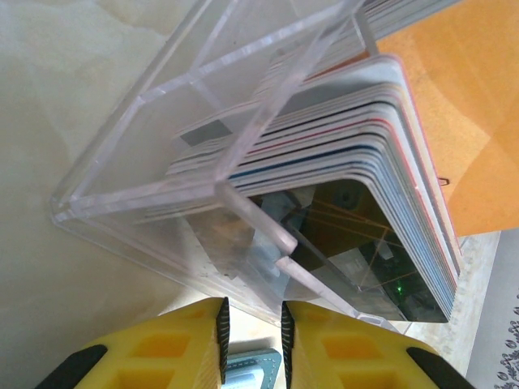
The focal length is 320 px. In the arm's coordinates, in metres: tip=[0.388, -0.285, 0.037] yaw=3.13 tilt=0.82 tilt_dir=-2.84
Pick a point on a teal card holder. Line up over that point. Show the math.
Teal card holder: pixel (254, 369)
Going straight down, the gripper lands at: (220, 292)
Error right in the picture ≈ 0.012 m
Error up in the picture ≈ -0.036 m
Picture right, in the arm's axes = (cos(yaw), sin(yaw)) = (cos(3.13), sin(3.13)) = (-1.000, 0.012)
Picture up, in the arm's axes = (-sin(yaw), cos(yaw)) = (-0.012, -1.000)
Move = error right × picture right + error up × picture up = 0.012 × (-1.000, 0.012) + (-0.036) × (-0.012, -1.000) = (-0.012, 0.036) m
Goal = tip + move = (0.388, -0.285) + (-0.012, 0.036) = (0.376, -0.249) m
Length of the move = √((-0.012)² + 0.036²) = 0.038 m
Lined up before the move (within 0.02 m)? 0.038 ≥ 0.02, so no
